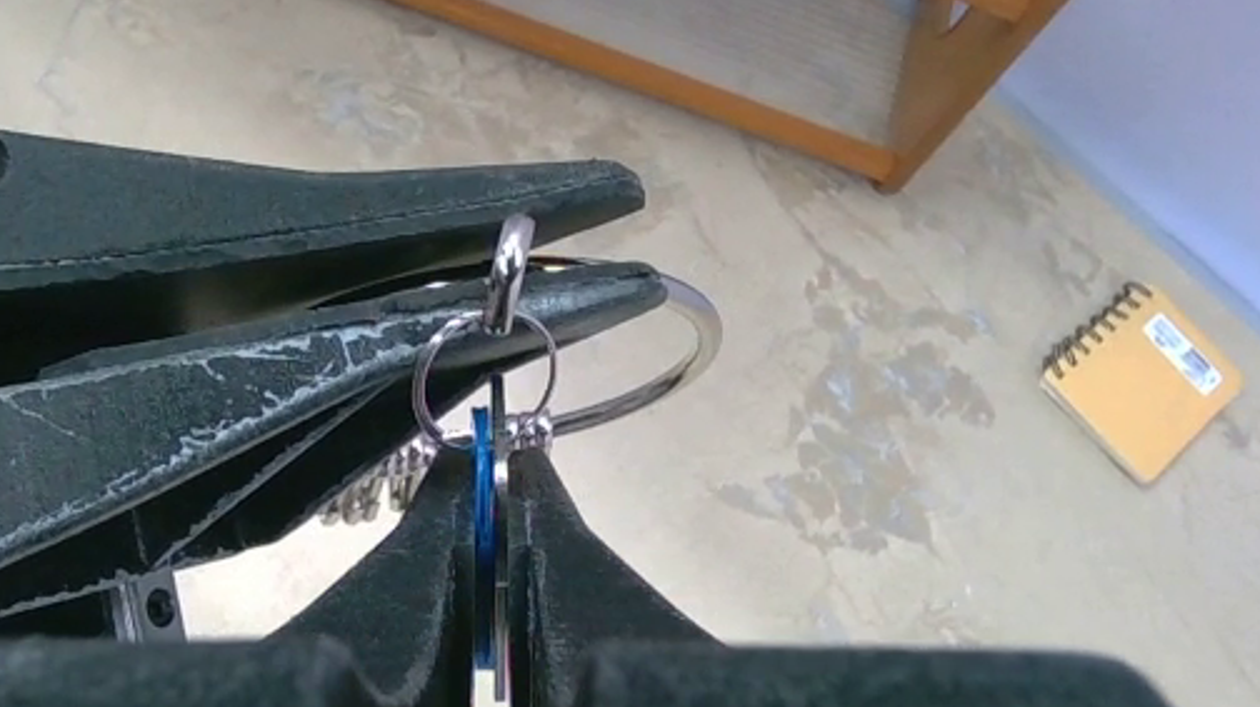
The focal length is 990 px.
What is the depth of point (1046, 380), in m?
0.553
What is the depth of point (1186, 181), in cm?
61.0
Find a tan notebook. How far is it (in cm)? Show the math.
Pixel: (1138, 373)
Opposite edges: (1086, 323), (1197, 434)
Span in pixels = √((1197 − 1086)² + (434 − 323)²) = 157 px
True span ≈ 8.5 cm
Depth = focal length × true span / span in pixels = 990 × 8.5 / 157 = 53.6 cm
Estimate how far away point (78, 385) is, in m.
0.099
